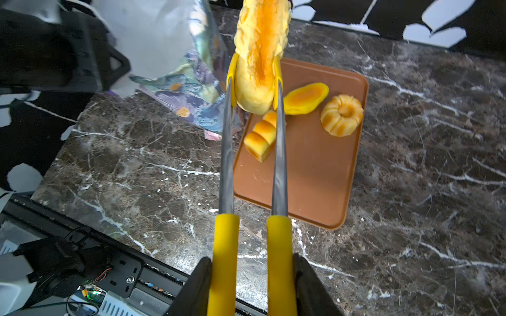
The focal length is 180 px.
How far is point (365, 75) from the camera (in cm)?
47.4
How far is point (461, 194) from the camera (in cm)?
38.3
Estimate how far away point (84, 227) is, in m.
0.421
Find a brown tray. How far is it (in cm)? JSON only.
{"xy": [315, 178], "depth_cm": 41.1}
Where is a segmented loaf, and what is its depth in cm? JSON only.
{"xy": [261, 135], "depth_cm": 36.9}
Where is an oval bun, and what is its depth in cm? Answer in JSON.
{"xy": [305, 98], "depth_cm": 41.9}
